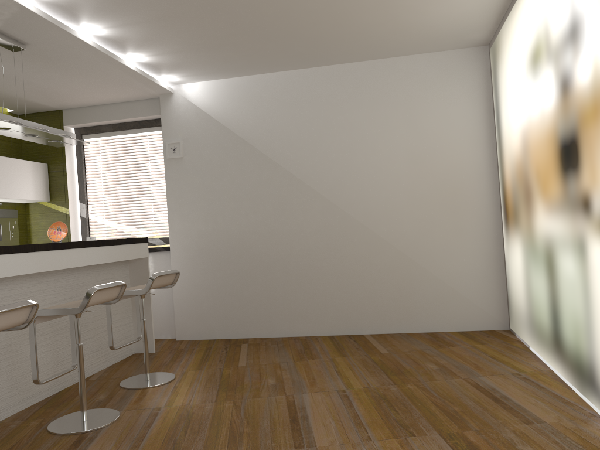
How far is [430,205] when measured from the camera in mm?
5125

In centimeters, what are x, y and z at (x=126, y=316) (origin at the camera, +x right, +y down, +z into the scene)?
(-168, 88, 501)

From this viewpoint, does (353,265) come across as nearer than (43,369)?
No

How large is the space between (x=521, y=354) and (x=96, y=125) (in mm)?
5044

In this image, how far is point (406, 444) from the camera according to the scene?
2.59 metres

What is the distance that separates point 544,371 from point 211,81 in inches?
163

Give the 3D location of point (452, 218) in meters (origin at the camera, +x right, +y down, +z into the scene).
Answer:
(1.49, -0.06, 5.09)

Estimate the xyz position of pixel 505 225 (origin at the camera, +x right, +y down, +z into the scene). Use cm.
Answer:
(187, 1, 472)

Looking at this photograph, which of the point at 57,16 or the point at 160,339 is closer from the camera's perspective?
the point at 57,16

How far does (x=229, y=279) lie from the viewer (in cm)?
550

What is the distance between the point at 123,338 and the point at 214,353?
89 centimetres

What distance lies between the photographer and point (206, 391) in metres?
3.70

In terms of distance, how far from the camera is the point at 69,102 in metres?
5.67

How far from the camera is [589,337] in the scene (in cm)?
281

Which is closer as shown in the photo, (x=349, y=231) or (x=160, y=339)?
(x=349, y=231)

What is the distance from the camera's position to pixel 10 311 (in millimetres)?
2363

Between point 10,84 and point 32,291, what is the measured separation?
2.30 metres

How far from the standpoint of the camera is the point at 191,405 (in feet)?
11.2

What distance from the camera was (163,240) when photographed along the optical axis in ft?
19.4

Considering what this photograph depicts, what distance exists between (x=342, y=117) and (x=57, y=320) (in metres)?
3.21

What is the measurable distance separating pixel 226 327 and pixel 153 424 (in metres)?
2.40

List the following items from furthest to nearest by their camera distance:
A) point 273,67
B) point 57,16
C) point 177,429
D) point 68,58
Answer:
point 273,67 → point 68,58 → point 57,16 → point 177,429

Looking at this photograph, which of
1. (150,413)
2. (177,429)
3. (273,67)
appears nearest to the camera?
(177,429)
